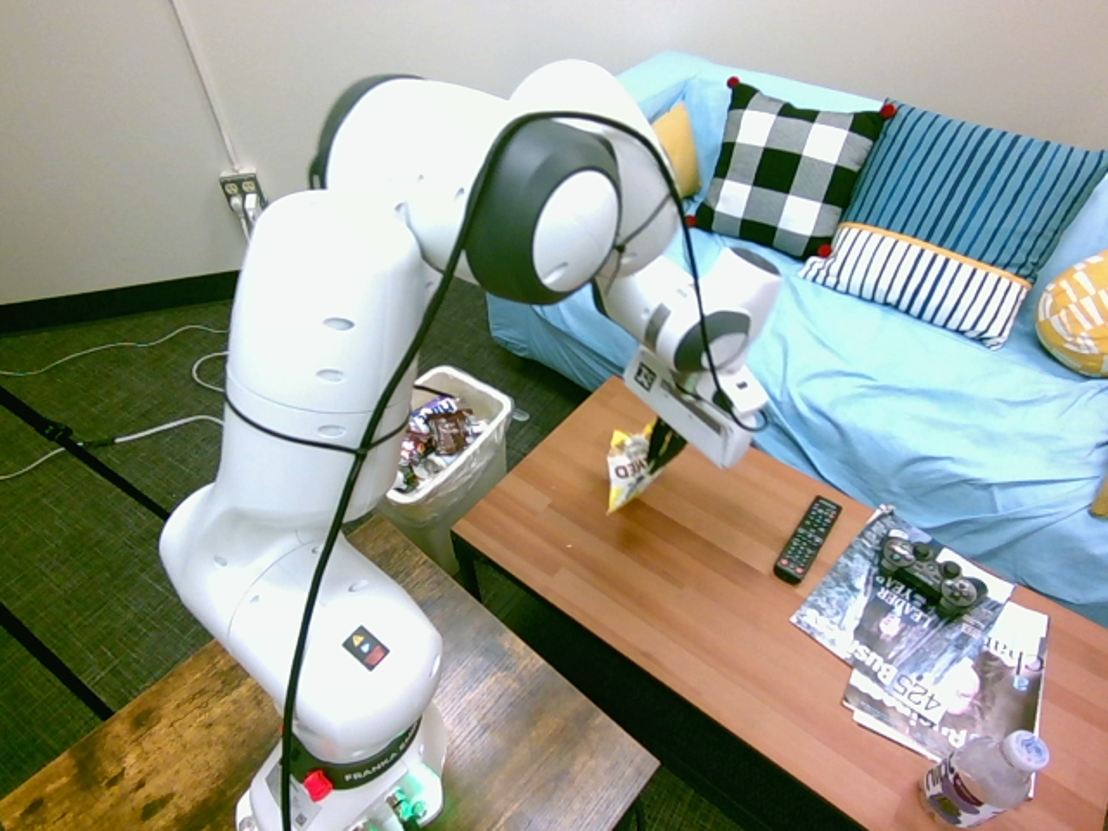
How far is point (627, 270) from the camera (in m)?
0.56
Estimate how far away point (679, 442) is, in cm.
92.0
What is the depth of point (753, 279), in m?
0.75
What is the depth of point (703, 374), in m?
0.83
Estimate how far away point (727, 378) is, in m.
0.83
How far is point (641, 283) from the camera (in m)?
0.75
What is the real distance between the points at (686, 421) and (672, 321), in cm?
20.5
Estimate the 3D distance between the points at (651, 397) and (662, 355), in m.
0.18
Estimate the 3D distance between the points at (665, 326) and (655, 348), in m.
0.03
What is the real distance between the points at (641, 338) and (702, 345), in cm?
7.7
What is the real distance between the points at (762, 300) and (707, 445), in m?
0.20
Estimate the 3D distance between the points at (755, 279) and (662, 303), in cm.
11.1
